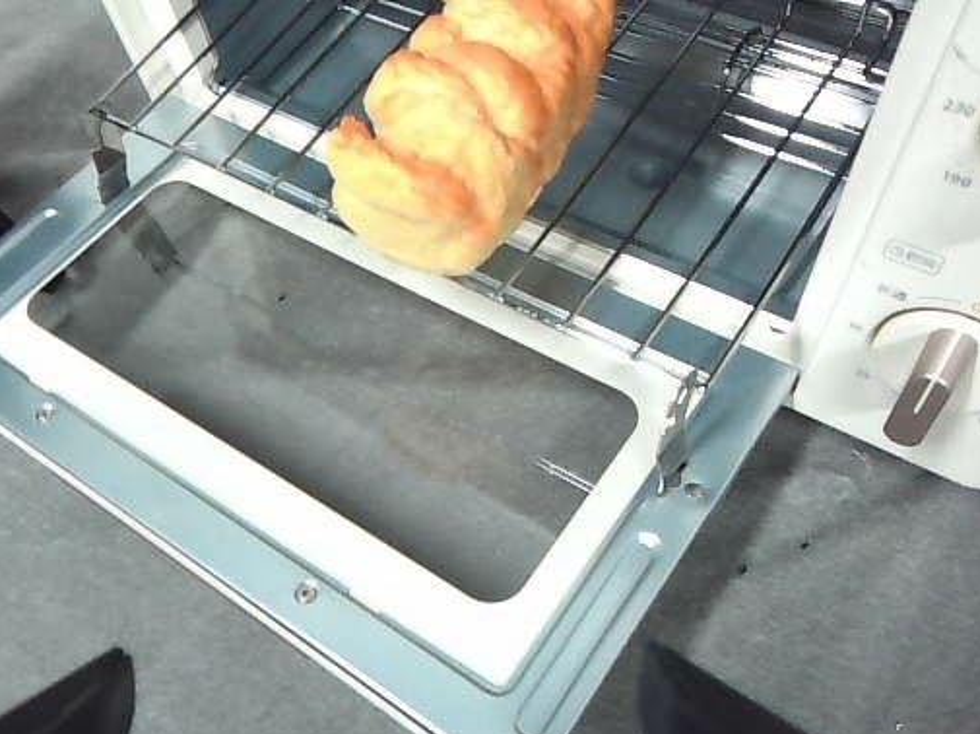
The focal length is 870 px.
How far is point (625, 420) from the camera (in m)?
0.330
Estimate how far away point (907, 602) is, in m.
0.283
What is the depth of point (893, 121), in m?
0.190
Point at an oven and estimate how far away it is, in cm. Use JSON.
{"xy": [449, 480], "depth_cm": 33.1}
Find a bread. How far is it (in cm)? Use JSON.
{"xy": [478, 107], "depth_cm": 24.1}
